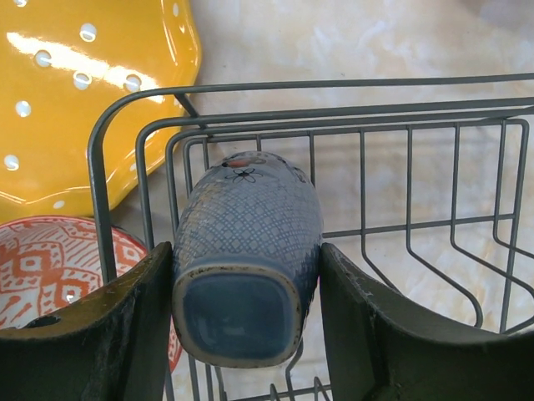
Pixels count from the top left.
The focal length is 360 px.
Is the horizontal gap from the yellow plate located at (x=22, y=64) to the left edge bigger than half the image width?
no
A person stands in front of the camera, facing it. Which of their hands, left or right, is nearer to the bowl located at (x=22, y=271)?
right
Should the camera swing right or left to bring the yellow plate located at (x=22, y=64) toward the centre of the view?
left
